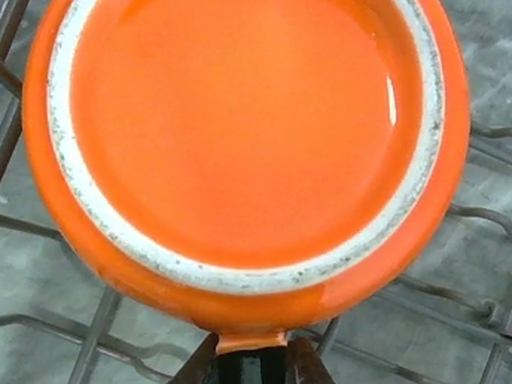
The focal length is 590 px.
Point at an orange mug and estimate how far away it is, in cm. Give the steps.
Location: (244, 103)
Edge pixels: (26, 139), (468, 139)
Size in the image = 468 − 26 = 442 px
Physical size ≈ 8.0 cm
Distance from the camera = focal length × physical size ÷ size in the image = 590 × 8.0 ÷ 442 = 10.7 cm
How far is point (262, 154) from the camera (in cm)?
10.9
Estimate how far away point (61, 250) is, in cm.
19.2
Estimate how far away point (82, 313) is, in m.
0.192
